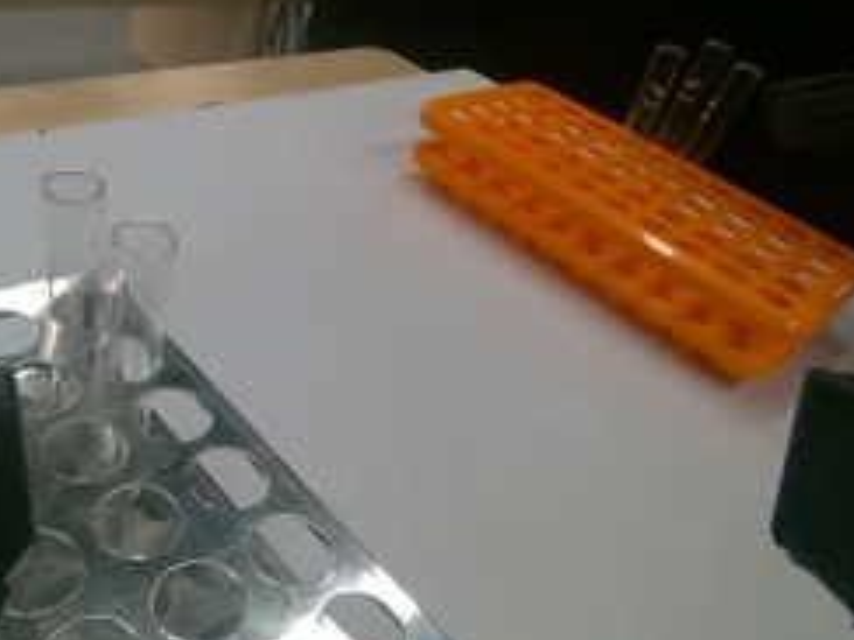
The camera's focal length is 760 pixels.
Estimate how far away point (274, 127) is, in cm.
49.2
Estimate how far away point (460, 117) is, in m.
0.454
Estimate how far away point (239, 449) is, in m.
0.182
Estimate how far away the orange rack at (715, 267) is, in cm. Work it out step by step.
True size ≈ 23.4 cm
Edge pixels: (422, 115), (817, 328)
Size in the image = √((817 − 422)² + (328 − 115)²) = 449 px
Distance = focal length × true size ÷ size in the image = 760 × 23.4 ÷ 449 = 39.6 cm
